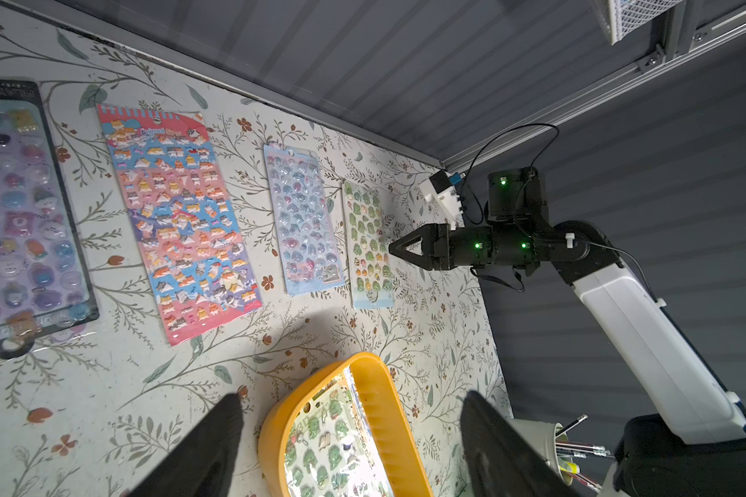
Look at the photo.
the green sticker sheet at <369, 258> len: 20 cm
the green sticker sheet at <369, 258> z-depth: 48 cm
